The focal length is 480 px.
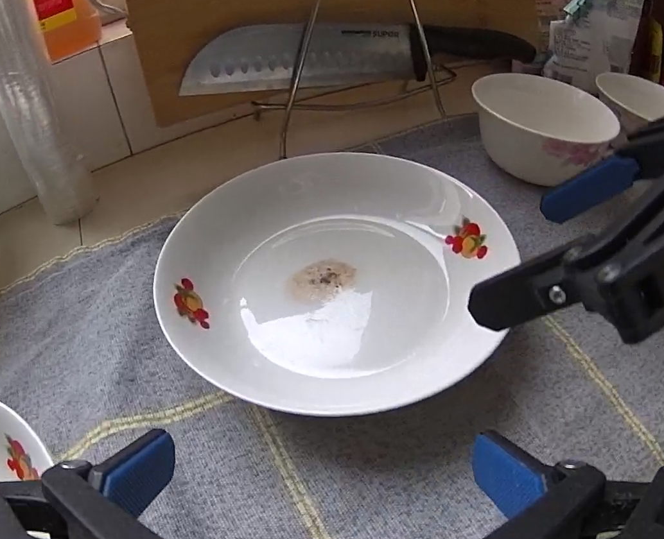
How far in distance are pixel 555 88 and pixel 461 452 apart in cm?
30.0

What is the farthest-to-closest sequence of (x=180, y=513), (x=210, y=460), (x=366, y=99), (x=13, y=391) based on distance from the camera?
(x=366, y=99)
(x=13, y=391)
(x=210, y=460)
(x=180, y=513)

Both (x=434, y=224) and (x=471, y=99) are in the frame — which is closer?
(x=434, y=224)

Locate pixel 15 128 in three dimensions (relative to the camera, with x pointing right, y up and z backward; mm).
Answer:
(-221, 107, -275)

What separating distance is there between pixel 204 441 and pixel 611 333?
0.707ft

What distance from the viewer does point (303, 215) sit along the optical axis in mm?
290

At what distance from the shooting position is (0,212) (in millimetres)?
357

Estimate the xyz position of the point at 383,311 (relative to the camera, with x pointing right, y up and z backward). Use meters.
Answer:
(0.026, -0.021, -0.240)

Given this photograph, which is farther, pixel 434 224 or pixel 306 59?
pixel 306 59

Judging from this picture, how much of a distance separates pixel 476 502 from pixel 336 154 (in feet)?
0.707

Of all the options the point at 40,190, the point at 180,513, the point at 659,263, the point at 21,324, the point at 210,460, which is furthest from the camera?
the point at 40,190

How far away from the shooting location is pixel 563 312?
9.44 inches

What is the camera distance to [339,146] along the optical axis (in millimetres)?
368

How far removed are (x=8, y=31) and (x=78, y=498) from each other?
302mm

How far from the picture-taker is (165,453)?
12.5 centimetres

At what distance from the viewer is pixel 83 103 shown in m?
0.346

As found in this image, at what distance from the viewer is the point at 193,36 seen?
28.9cm

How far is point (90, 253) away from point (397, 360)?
213mm

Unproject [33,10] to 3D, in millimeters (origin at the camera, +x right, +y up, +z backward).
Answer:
(-193, 178, -237)

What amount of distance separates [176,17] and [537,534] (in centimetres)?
33.4

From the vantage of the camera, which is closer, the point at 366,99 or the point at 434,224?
the point at 434,224

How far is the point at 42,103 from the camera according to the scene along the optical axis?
0.902 feet

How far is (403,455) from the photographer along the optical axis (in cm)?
18.9
